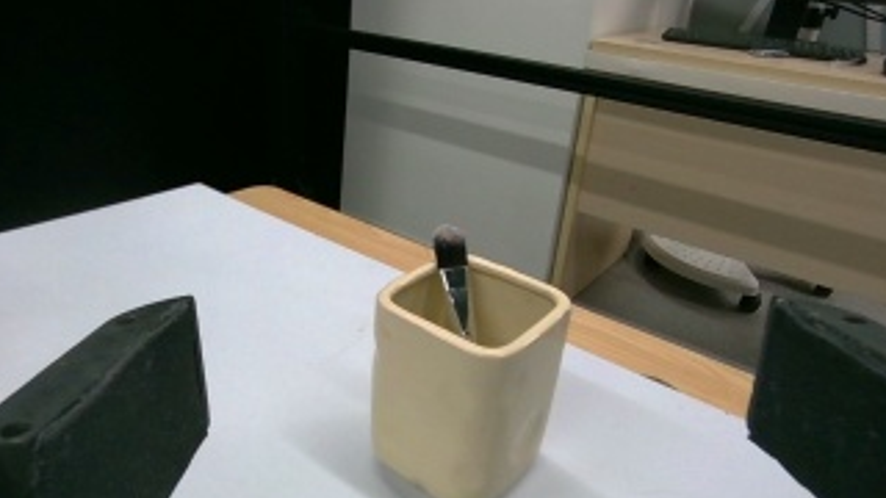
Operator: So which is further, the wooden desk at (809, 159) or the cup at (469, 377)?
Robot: The wooden desk
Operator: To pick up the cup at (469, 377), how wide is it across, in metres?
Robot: 0.092 metres
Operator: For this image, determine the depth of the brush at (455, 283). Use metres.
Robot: 0.329 metres
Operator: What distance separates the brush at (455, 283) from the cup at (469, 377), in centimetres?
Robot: 7.5 centimetres
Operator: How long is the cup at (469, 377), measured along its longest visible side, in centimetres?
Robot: 13.0 centimetres
